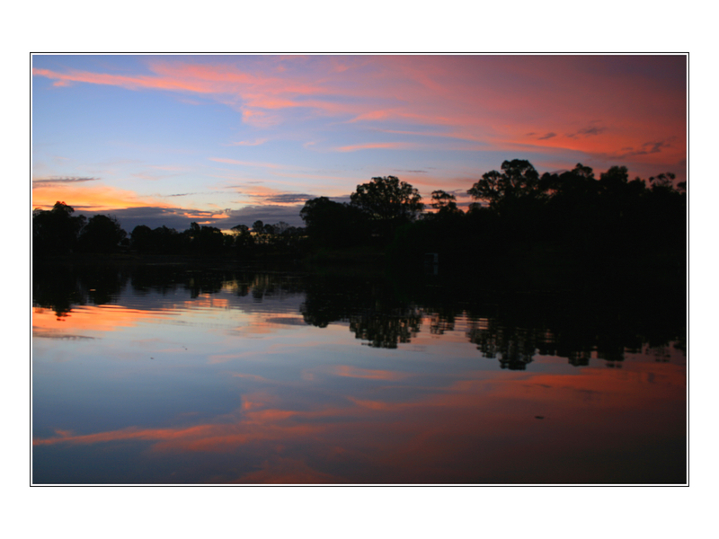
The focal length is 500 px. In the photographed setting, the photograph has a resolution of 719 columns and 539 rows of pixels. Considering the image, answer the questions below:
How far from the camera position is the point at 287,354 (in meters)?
9.44

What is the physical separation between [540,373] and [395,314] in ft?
23.8

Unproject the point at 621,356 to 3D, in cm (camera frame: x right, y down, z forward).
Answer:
(505, 167, 959)

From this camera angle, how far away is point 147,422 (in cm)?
585

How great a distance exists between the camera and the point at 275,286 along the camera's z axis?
28.1 metres

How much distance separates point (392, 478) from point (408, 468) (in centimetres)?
22

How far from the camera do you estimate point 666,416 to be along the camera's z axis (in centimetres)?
642

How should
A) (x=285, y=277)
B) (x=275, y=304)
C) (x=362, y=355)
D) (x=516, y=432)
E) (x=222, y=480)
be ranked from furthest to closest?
(x=285, y=277)
(x=275, y=304)
(x=362, y=355)
(x=516, y=432)
(x=222, y=480)

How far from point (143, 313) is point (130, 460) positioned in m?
10.9

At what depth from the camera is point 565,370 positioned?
841 cm

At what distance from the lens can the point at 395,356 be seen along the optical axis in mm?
9453

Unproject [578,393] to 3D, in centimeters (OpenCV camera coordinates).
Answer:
(315, 178, 716)

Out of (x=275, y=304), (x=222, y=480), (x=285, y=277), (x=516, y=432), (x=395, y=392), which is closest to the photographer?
(x=222, y=480)

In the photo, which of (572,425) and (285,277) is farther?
(285,277)

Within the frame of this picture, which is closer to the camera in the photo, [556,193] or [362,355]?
[362,355]

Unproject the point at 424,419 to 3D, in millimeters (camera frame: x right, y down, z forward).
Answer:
(795, 1825, 6066)

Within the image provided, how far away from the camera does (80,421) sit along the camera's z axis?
5.90 metres

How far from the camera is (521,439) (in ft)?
18.0

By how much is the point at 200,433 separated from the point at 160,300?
14513mm

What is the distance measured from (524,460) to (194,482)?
10.6ft

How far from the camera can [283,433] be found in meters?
5.55

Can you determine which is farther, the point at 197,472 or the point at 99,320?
the point at 99,320

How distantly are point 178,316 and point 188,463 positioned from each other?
10.2 metres
